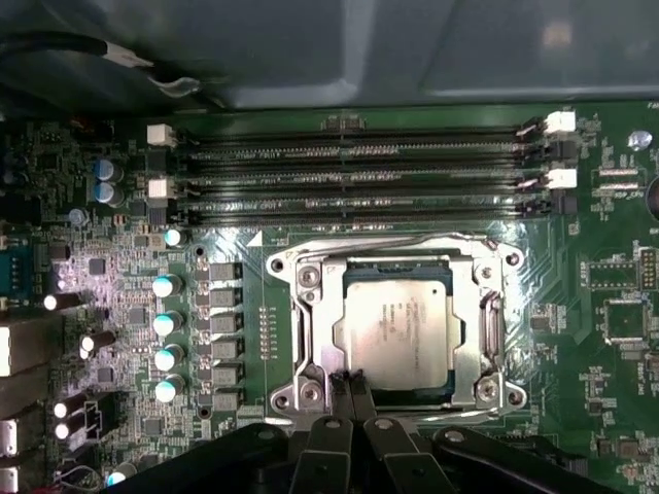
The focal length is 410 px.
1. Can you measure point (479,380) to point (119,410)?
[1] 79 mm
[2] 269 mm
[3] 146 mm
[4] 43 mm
3
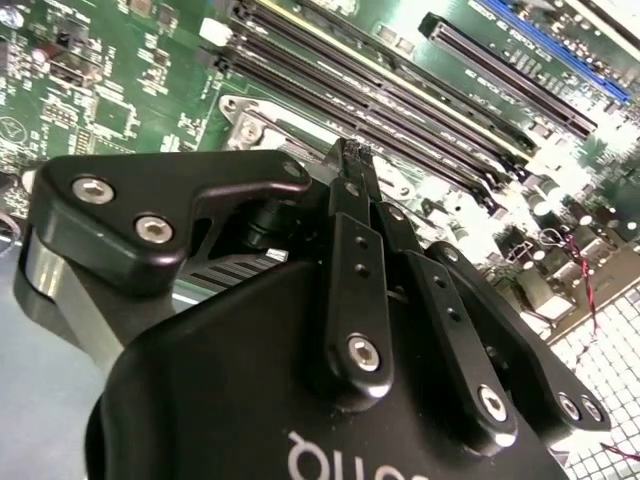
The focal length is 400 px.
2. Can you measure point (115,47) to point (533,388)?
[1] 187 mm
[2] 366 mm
1
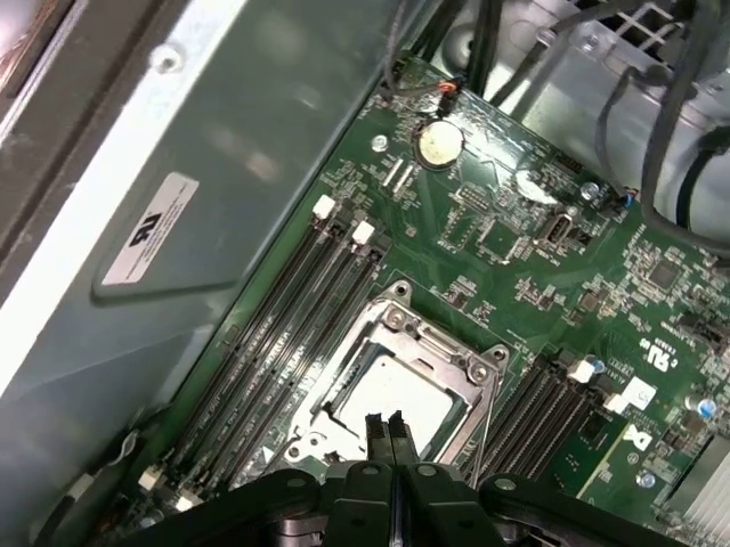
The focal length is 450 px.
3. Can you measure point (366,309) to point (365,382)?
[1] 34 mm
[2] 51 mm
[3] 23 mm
1
